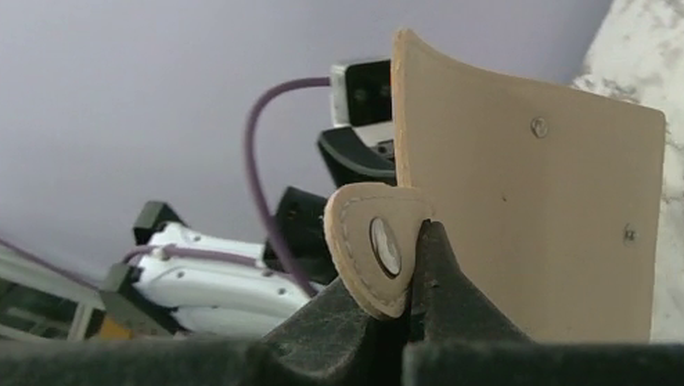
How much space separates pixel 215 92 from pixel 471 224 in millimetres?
673

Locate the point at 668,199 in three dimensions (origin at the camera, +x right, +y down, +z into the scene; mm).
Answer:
(247, 6, 425)

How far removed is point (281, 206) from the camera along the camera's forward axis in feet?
1.350

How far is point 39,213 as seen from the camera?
86.7 centimetres

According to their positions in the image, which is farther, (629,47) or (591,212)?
(629,47)

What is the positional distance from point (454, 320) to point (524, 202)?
4.04 inches

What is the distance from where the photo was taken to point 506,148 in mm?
173

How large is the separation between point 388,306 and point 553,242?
10.9cm

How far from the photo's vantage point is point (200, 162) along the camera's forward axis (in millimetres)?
827

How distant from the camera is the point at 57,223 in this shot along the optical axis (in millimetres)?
872

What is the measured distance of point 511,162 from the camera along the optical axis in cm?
17.4

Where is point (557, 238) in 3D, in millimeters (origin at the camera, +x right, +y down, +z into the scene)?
(69, 15, 185)

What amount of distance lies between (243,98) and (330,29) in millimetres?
144

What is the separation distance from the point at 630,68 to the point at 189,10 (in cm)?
52.1

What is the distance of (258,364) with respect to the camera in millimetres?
37

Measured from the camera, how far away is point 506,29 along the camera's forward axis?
0.729 meters

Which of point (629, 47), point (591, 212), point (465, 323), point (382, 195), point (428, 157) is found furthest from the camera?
point (629, 47)

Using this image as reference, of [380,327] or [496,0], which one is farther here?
[496,0]

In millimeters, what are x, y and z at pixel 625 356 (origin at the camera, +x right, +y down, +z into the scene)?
(16, 9, 32)

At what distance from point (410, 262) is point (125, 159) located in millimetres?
778

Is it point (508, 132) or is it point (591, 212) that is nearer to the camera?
point (508, 132)

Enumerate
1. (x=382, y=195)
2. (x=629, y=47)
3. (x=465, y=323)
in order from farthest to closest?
(x=629, y=47)
(x=382, y=195)
(x=465, y=323)

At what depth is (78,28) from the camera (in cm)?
77.3
